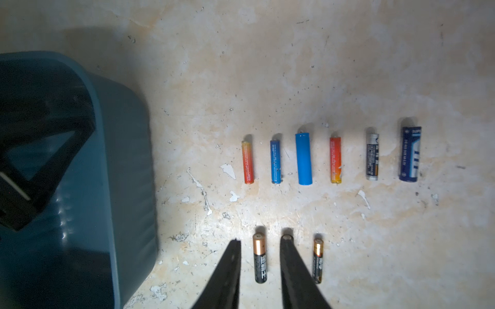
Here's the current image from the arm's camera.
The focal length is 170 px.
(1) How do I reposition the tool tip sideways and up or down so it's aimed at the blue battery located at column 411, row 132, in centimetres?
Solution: right 14.2 cm, up 3.3 cm
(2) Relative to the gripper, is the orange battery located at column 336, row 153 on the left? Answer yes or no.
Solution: no
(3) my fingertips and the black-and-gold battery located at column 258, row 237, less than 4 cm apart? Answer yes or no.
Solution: no
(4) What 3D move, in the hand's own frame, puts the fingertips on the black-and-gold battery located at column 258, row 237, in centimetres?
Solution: right 0.6 cm, down 7.3 cm, forward 6.7 cm
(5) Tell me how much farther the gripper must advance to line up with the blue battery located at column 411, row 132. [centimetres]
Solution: 8.5 cm
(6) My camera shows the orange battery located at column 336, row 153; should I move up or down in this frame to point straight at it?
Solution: up
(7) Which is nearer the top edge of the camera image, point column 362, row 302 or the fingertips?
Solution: the fingertips
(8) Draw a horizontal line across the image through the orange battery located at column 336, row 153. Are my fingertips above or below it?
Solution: below
